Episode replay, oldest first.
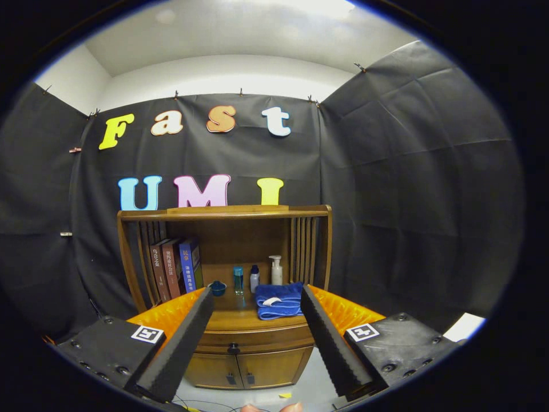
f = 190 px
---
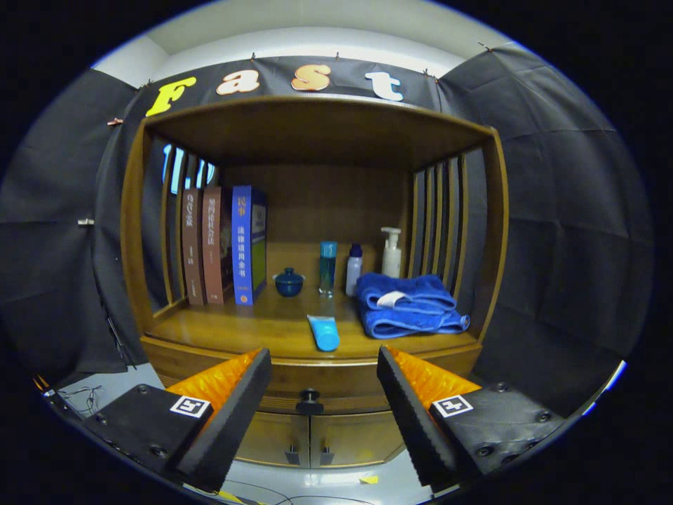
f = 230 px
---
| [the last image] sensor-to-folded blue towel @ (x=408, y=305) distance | 13.3 inches |
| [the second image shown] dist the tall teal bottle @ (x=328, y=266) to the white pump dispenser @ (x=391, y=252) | 6.0 inches |
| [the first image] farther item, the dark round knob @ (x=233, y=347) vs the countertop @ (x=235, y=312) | the countertop |
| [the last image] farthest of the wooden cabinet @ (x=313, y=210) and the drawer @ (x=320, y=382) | the wooden cabinet |
